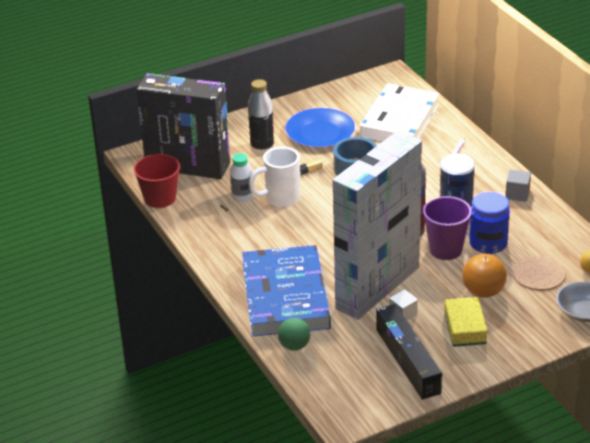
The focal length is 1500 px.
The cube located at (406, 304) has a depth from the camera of 267 centimeters.
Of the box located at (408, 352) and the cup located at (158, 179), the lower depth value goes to the box.
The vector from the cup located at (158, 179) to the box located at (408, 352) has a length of 73 centimeters.
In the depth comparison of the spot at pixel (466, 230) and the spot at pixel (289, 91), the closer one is the spot at pixel (466, 230).
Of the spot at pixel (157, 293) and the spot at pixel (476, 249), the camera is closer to the spot at pixel (476, 249).
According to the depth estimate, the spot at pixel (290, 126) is 318 centimeters from the camera.
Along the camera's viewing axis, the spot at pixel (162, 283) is 343 centimeters out.
